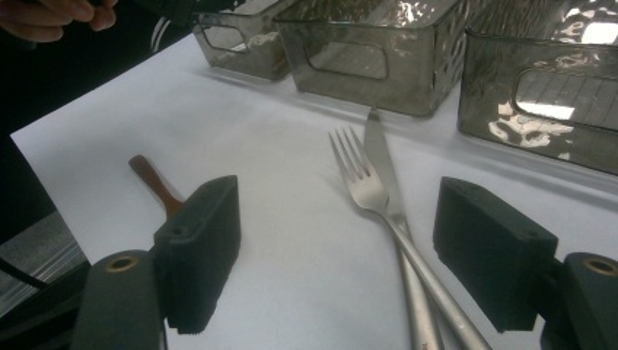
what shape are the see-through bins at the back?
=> rectangular, open-topped boxes
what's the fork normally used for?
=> It's used for picking up and eating food.
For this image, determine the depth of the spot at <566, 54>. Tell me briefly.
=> The depth of the spot at <566, 54> is 157 mm.
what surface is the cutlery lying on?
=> a plain white tabletop or sheet
